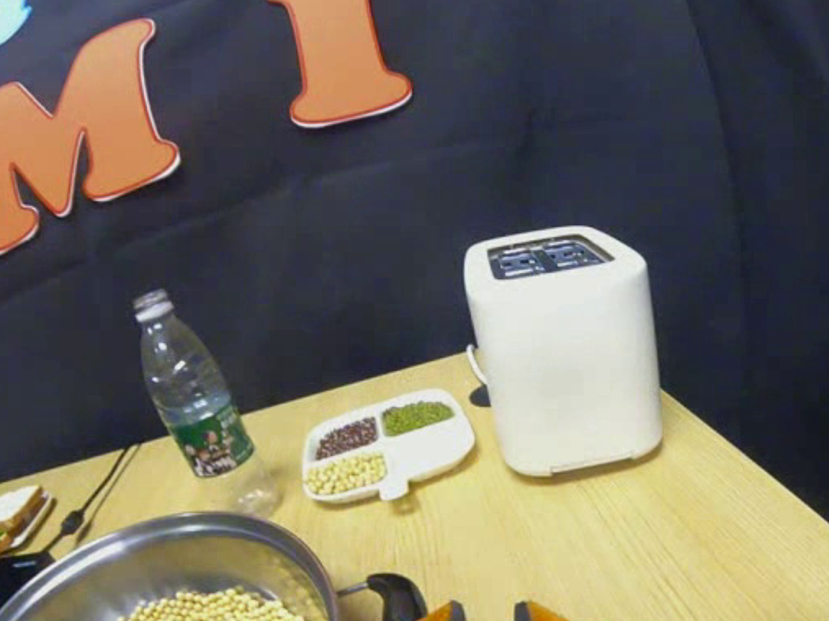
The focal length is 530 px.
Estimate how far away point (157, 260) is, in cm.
57.5
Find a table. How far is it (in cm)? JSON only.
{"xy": [739, 600], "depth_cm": 22.5}
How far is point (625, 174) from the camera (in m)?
0.64
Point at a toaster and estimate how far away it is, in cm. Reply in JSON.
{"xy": [564, 350], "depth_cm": 31.0}
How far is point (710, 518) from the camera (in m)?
0.29
